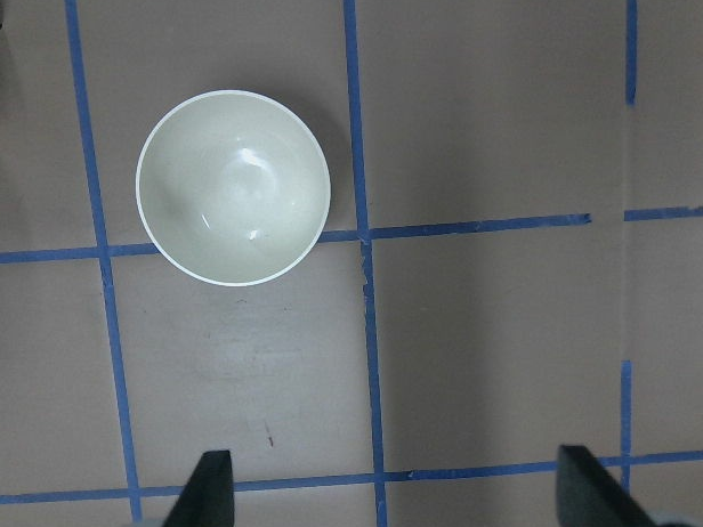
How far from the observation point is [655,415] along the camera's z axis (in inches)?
20.05

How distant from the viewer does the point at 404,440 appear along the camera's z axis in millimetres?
512

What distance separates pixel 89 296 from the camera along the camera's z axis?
1.614 ft

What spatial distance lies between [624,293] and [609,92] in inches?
7.17

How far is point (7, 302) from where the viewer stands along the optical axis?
491 millimetres

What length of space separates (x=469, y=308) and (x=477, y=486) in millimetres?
180

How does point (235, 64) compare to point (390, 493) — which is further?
point (390, 493)

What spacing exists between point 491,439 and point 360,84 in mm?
355

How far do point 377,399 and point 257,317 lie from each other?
0.14 m

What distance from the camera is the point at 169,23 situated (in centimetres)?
46.1

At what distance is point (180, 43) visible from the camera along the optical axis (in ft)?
1.52

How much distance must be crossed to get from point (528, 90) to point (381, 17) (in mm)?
144

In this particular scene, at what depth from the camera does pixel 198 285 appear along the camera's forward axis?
494 mm

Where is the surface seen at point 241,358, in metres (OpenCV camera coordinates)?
(-0.105, 0.091, 0.501)

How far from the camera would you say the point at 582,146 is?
47.4 cm

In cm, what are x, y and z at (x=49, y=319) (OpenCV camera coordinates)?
(-28.3, 5.3, 49.4)

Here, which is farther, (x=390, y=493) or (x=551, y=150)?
(x=390, y=493)

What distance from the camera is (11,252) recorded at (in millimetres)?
485

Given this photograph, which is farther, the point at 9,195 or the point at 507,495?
the point at 507,495

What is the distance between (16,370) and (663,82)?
649 mm

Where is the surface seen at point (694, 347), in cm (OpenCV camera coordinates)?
(32.5, 8.0, 50.0)
